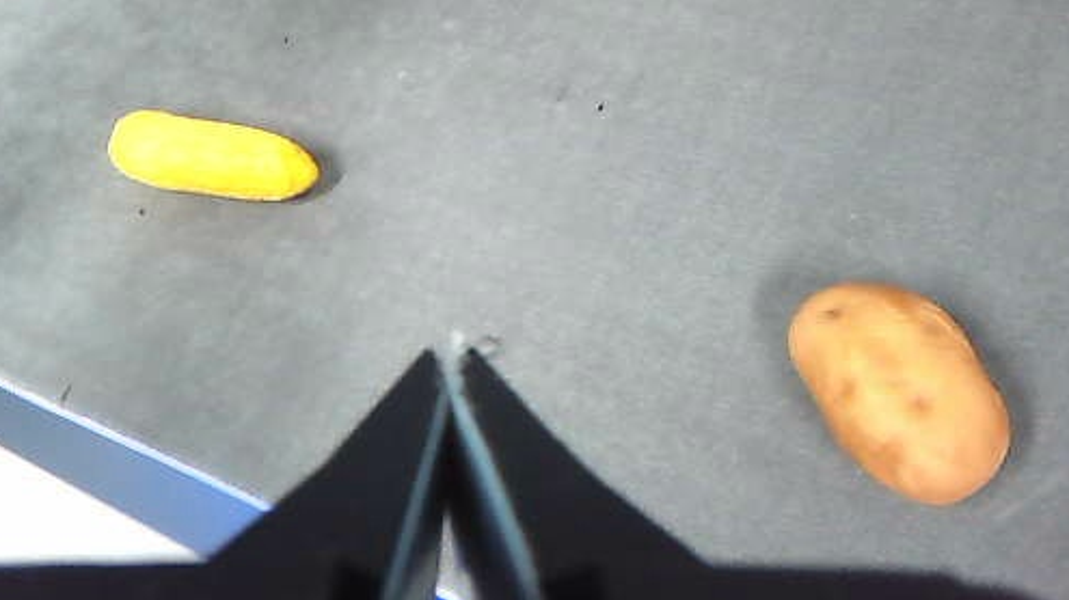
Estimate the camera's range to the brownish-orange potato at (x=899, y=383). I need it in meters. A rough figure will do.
It's about 0.36 meters away.
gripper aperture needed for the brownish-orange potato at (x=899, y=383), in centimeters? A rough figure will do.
Around 6 centimeters across.
